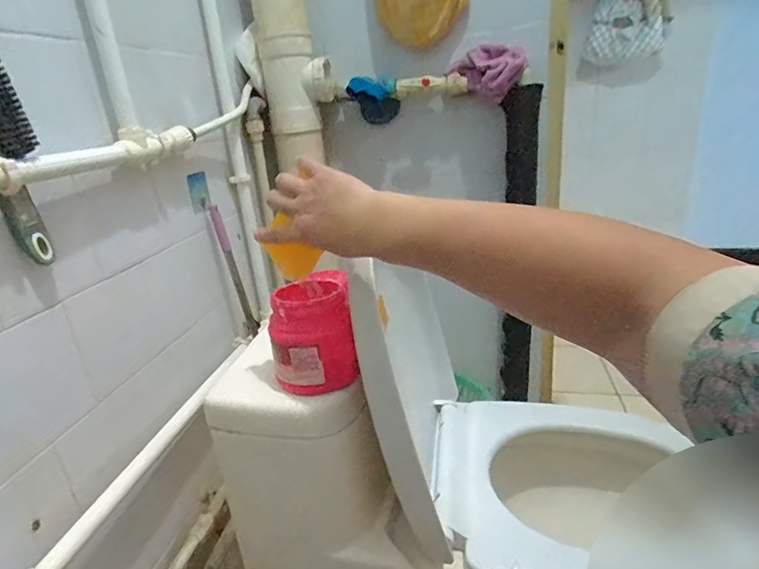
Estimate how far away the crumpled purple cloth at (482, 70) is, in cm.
100.2
